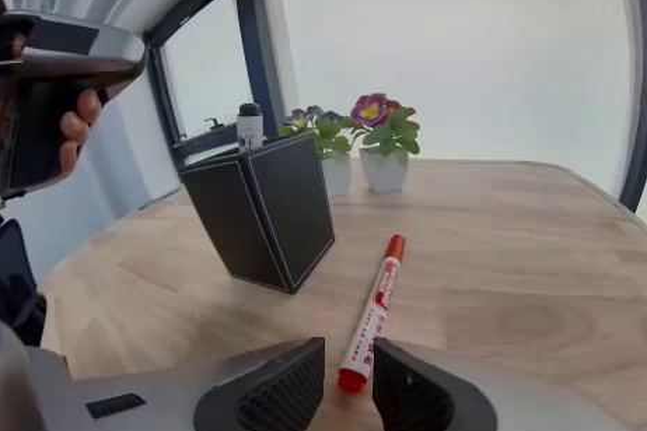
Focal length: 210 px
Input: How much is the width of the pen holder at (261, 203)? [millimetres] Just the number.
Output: 113
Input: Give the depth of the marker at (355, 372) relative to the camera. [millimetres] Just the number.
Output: 99
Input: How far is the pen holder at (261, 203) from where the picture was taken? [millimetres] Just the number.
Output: 128
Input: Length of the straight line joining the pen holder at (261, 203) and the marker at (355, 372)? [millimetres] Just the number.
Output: 113
